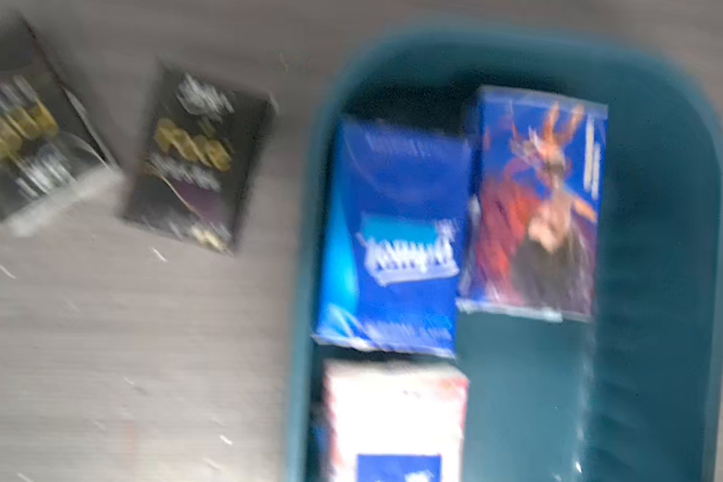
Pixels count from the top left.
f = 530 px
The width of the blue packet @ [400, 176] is 5.1 cm.
